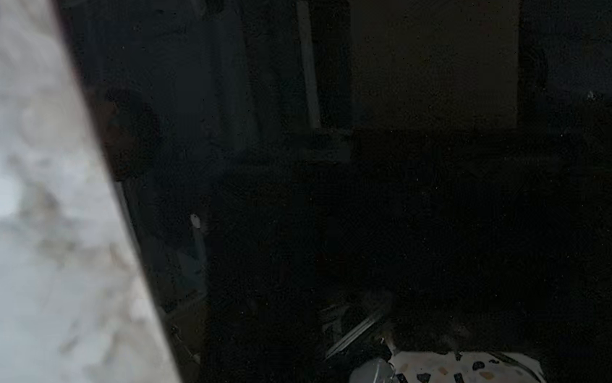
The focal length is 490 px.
Prompt: How far does the surface at x=23, y=160 lie from the point of view of this shot?
Response: Roughly 9 centimeters.

Prompt: What is the depth value of the surface at x=24, y=165?
Response: The camera is 9 centimeters from the surface at x=24, y=165.

Prompt: Please report the distance between the lens and the surface at x=63, y=85.
Response: Approximately 9 centimeters.

Prompt: How far off is the surface at x=22, y=324 from whoever took this picture?
Response: Looks like 11 centimeters.

